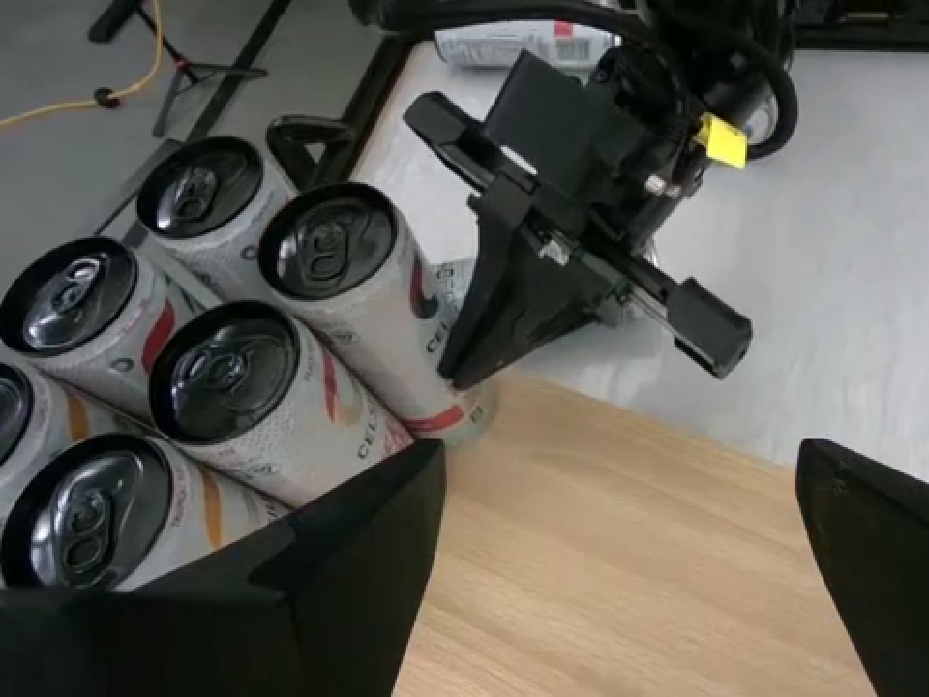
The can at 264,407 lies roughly 138 mm from the fingertips.
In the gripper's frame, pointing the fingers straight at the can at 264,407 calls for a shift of 105 mm to the left and 29 mm down.
